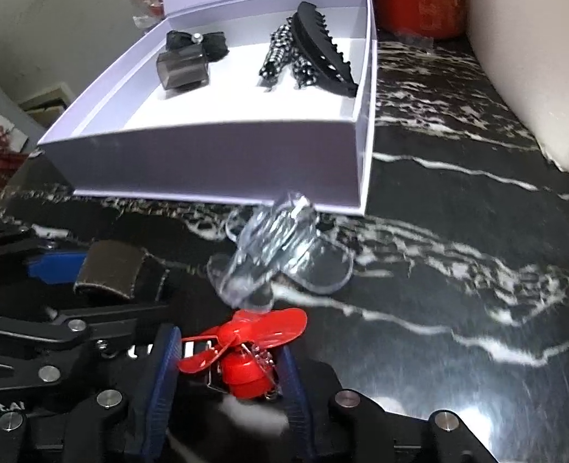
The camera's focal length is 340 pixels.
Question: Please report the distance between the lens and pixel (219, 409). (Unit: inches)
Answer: About 5.1 in

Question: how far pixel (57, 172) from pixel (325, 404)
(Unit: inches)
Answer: About 12.5 in

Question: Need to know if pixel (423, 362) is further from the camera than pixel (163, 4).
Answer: No

